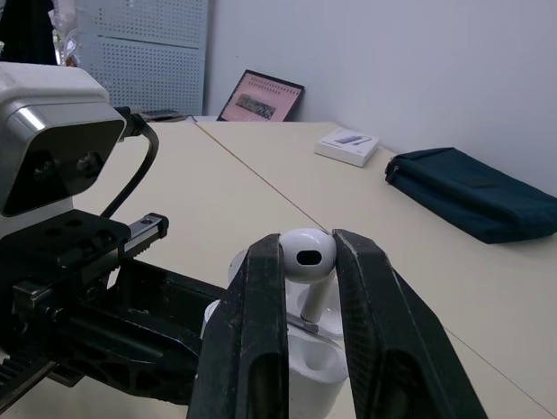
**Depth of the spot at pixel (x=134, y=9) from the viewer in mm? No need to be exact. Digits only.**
1066

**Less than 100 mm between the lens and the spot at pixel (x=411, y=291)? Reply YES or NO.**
YES

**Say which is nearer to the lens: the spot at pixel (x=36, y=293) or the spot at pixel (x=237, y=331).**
spot at pixel (x=237, y=331)

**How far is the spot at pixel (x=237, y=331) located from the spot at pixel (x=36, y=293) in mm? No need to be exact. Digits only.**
87

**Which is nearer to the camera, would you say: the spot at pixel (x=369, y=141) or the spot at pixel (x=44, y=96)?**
spot at pixel (x=44, y=96)

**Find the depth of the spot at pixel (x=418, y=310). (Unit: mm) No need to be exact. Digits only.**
66

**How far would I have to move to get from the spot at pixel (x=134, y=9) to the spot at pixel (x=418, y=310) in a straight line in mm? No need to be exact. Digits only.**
1272

